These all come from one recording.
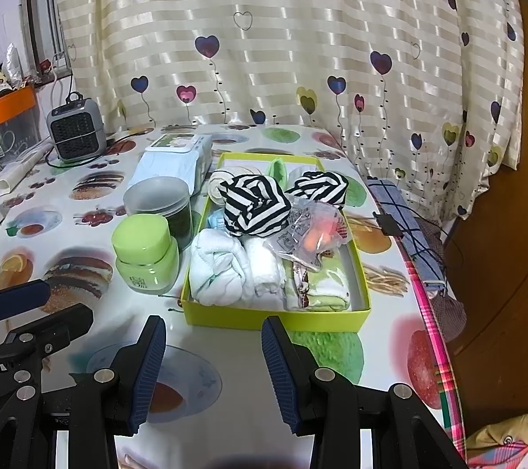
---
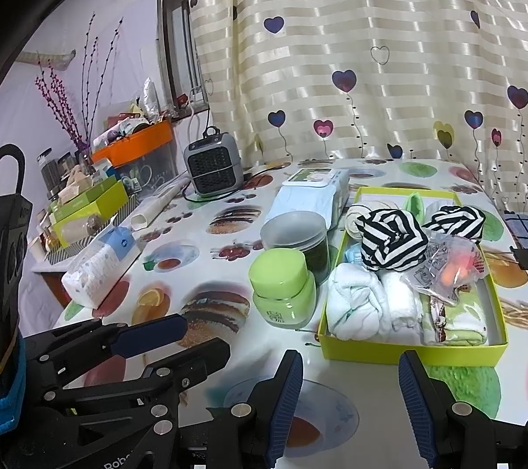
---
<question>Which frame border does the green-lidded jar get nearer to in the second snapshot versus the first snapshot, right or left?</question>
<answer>Right</answer>
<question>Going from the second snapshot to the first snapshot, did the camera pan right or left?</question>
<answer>Right</answer>
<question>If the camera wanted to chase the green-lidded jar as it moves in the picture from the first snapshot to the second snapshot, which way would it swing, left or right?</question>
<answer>Right</answer>
